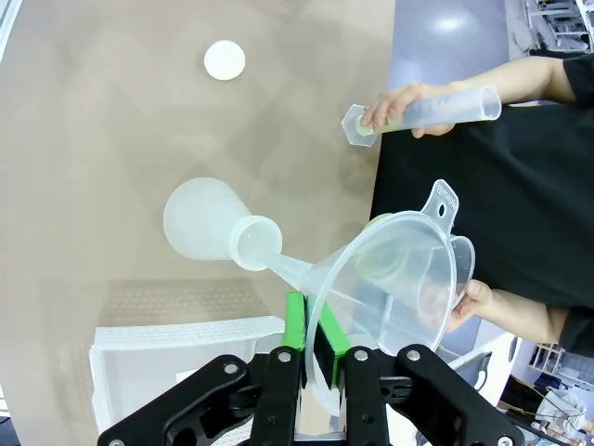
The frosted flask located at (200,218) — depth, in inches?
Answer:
12.9 inches
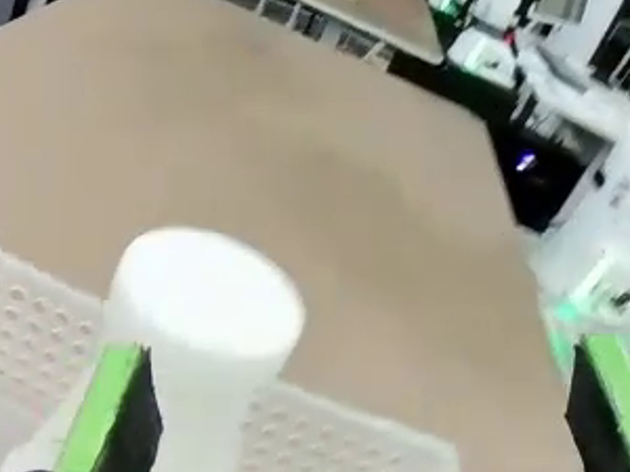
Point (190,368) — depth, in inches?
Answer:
7.3 inches
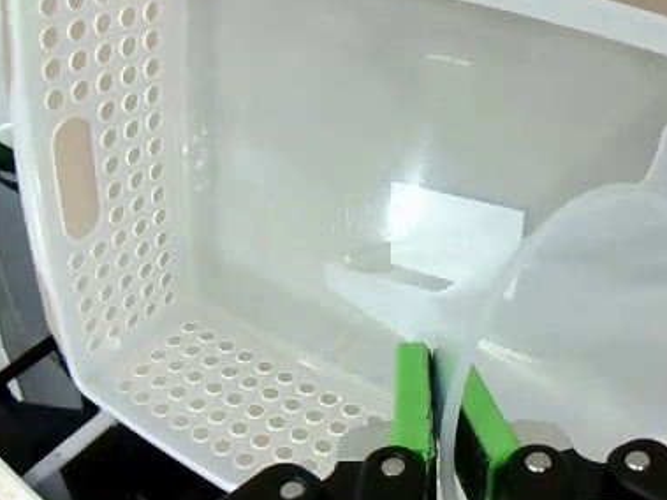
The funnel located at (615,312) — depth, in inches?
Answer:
7.1 inches
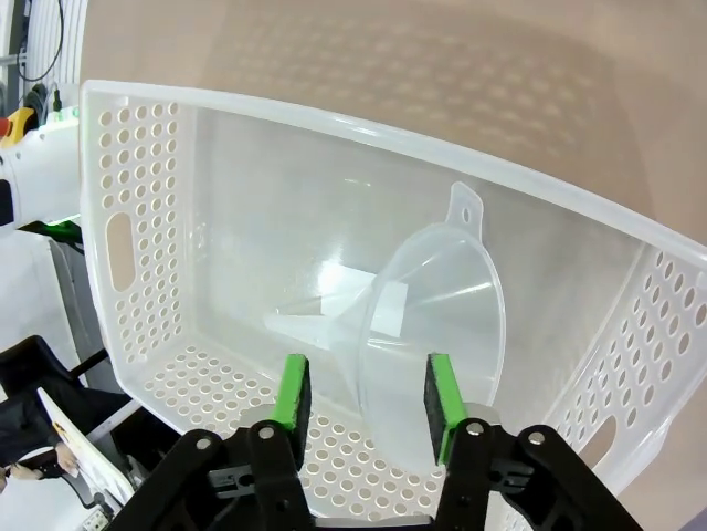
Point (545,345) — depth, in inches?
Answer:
7.5 inches
